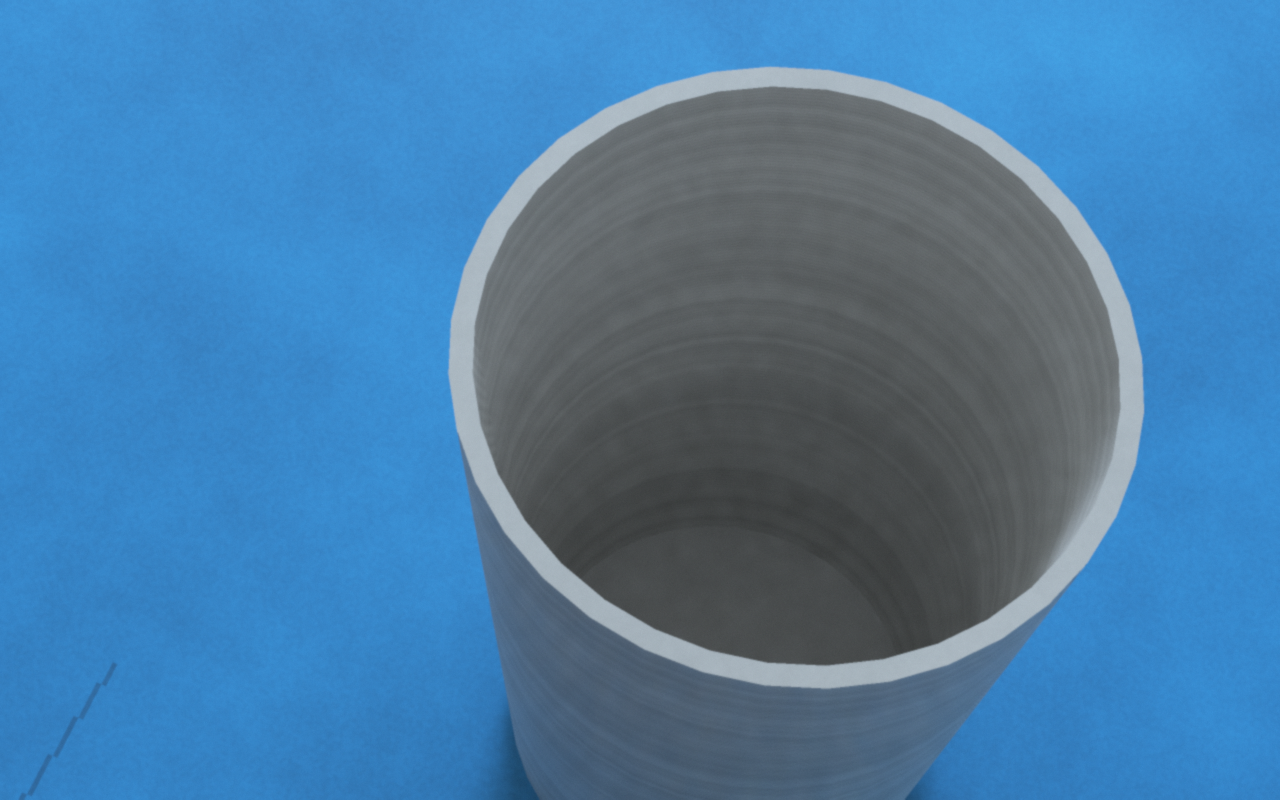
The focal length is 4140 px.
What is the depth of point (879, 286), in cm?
57.0
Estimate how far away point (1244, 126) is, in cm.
67.2
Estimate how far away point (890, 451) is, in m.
0.595
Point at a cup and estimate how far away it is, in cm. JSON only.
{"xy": [780, 434], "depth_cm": 60.5}
